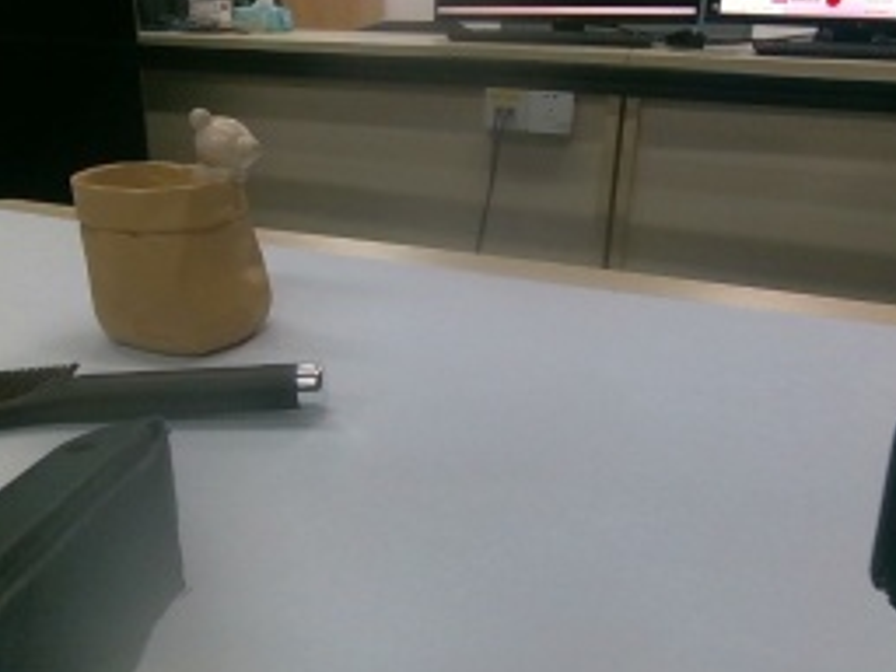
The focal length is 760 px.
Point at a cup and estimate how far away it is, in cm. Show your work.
Location: (176, 274)
Edges: (90, 270), (252, 241)
Apparent span = sqrt((252 - 90)^2 + (270 - 241)^2) = 165 px
Real span ≈ 7.4 cm
Distance from the camera = focal length * real span / apparent span = 760 * 7.4 / 165 = 34.1 cm
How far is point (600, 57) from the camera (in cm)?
133.0
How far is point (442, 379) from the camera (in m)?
0.338
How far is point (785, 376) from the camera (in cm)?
34.1
